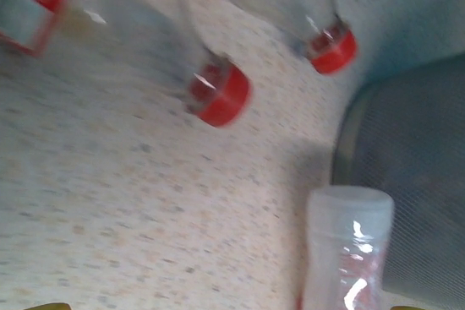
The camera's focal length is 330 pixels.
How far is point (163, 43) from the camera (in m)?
0.126
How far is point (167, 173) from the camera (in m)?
0.180
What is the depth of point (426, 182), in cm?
22.8
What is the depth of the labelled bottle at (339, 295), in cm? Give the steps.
Real size ≈ 5.0 cm
Edge pixels: (303, 293), (378, 298)
Size in pixels = √((378 - 303)² + (298 - 293)²) = 75 px
Depth = focal length · real size / size in pixels = 330 · 5.0 / 75 = 22.0 cm
